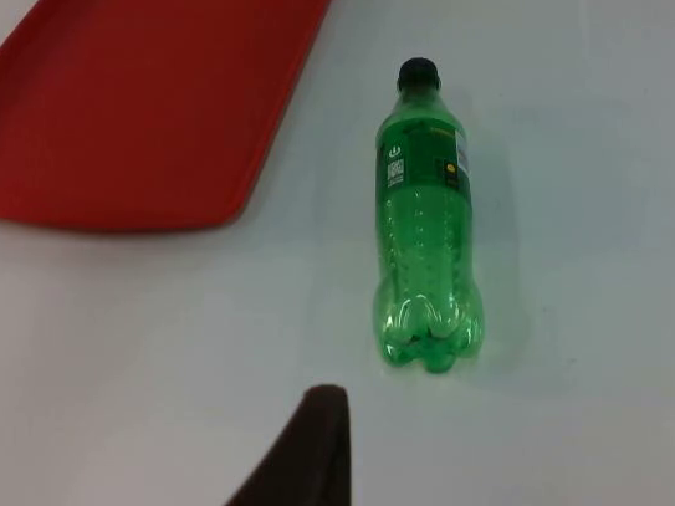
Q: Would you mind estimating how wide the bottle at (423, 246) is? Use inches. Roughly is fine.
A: Approx. 2 inches
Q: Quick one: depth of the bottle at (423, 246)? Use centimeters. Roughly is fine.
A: Approx. 43 centimeters
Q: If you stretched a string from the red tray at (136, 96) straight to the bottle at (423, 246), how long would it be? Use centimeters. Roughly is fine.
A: Approx. 31 centimeters
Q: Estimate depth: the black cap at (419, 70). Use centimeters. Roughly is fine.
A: Approx. 55 centimeters
